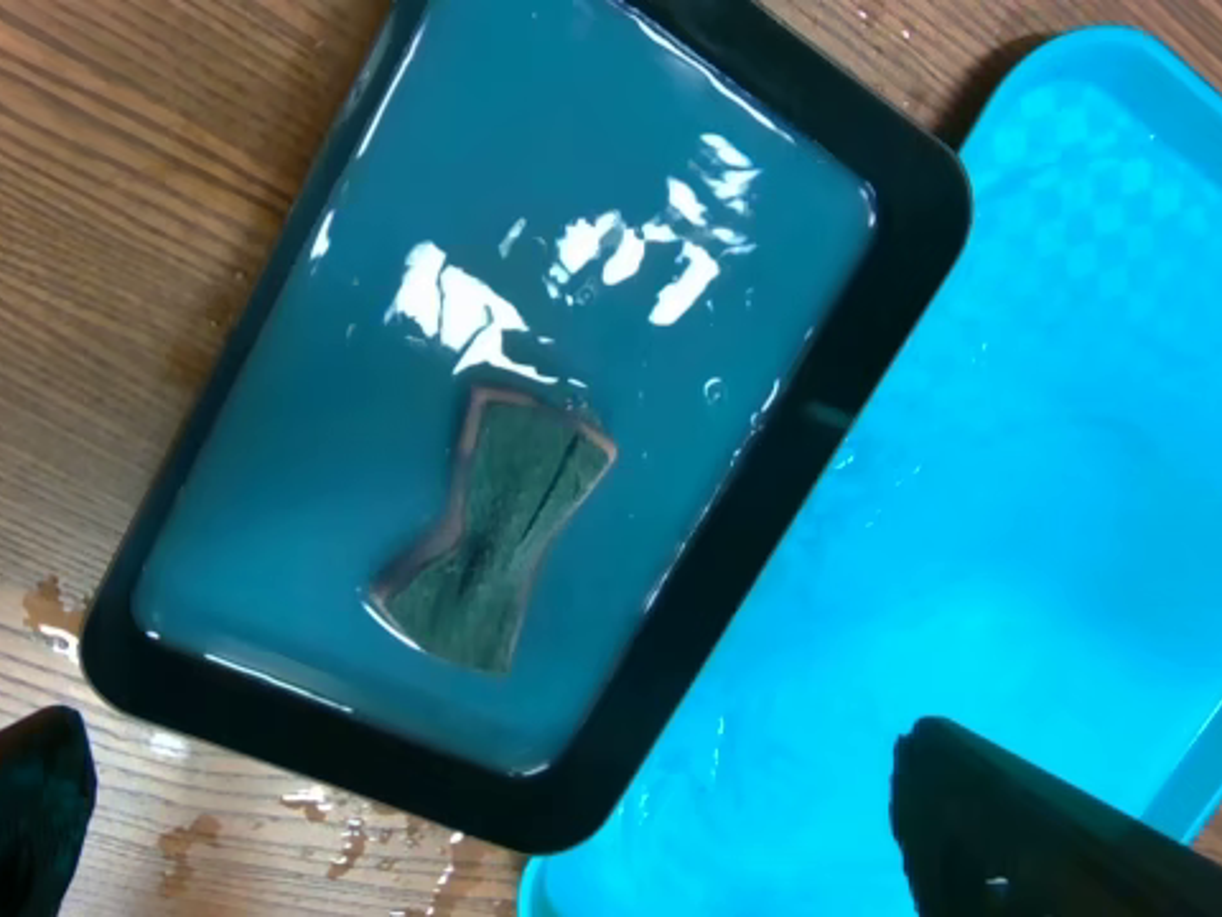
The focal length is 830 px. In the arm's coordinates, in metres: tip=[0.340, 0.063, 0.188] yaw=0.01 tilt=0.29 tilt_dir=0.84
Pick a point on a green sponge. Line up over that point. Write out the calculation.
Green sponge: at (533, 457)
Where the gripper would land: (381, 427)
Gap right in the image ≈ 0.047 m
Gap up in the image ≈ -0.006 m
Image right, in the arm's axes = (cos(yaw), sin(yaw)) = (cos(0.01), sin(0.01)) = (1.000, 0.010)
Image up, in the arm's axes = (-sin(yaw), cos(yaw)) = (-0.010, 1.000)
Move = gap right * image right + gap up * image up = 0.047 * (1.000, 0.010) + (-0.006) * (-0.010, 1.000) = (0.047, -0.006) m
Target = tip + move = (0.340, 0.063) + (0.047, -0.006) = (0.387, 0.057) m
Distance to move = sqrt(0.047^2 + (-0.006)^2) = 0.047 m
Lined up before the move (within 0.02 m)? 0.047 >= 0.02, so no
